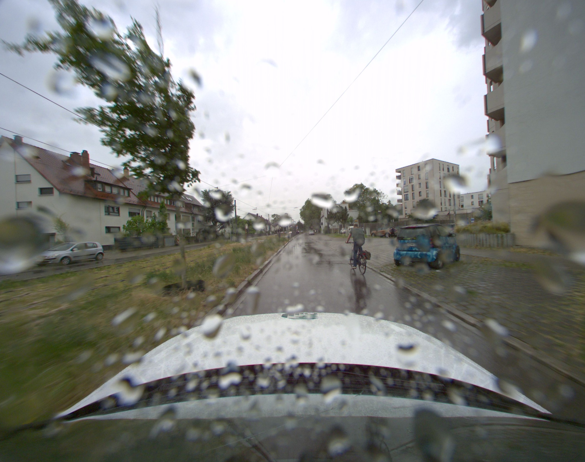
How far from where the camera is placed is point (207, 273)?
7.39 meters

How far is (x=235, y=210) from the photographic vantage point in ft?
183

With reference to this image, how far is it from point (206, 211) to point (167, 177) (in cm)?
4945

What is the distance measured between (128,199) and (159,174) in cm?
3408

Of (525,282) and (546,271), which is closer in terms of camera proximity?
(525,282)

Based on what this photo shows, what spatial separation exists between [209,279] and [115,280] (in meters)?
5.23

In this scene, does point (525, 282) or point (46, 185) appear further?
point (46, 185)

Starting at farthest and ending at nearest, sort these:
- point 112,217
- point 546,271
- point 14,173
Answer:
1. point 112,217
2. point 14,173
3. point 546,271

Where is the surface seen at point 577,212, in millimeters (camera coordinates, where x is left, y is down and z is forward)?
(-11701, -721, 9107)

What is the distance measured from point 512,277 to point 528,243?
23.9ft

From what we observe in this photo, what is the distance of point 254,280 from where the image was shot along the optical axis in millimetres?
6575

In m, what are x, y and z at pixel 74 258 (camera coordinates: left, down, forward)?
(15.18, 1.96, 14.98)

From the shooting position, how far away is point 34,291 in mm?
7241

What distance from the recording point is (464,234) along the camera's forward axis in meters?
13.1

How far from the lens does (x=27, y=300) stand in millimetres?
5979

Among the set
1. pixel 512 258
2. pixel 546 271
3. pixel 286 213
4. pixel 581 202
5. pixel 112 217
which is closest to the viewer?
pixel 546 271

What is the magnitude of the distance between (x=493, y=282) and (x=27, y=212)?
37.0m

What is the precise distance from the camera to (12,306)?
5.56 metres

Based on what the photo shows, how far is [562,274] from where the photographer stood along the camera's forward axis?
18.2ft

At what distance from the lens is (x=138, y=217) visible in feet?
90.5

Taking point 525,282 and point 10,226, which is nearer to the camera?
point 525,282

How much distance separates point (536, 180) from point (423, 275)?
28.9 ft

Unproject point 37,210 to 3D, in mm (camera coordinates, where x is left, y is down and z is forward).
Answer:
(26773, -1927, 22603)
